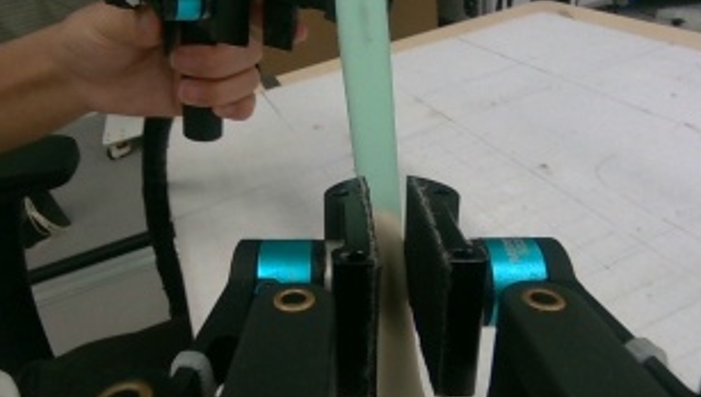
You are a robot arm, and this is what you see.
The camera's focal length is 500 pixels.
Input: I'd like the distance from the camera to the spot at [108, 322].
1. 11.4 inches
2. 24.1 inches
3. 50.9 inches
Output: 3
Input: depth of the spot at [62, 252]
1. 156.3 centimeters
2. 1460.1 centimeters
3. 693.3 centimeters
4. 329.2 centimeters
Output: 1
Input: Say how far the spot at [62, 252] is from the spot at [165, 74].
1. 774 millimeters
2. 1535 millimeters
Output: 2
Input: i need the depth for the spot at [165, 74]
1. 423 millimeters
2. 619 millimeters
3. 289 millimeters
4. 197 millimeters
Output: 3
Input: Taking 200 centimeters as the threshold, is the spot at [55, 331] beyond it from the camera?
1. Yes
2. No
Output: 2
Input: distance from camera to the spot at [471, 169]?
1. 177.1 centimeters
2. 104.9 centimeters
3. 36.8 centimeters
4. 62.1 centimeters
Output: 3
